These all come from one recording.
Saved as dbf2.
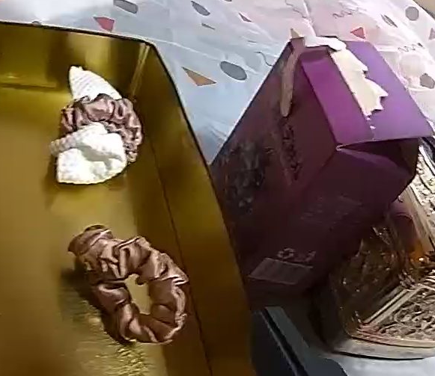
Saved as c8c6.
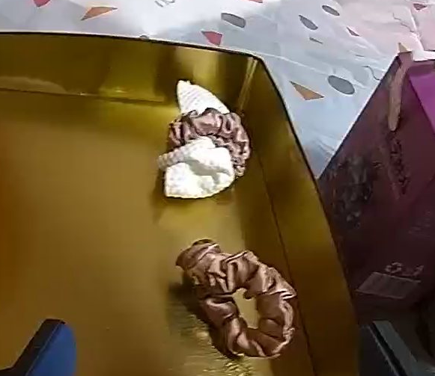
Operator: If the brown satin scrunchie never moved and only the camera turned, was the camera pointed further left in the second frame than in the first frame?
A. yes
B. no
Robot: A
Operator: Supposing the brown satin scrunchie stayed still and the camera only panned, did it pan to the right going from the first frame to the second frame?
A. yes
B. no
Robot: B
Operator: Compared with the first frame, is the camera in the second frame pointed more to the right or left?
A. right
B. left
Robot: B
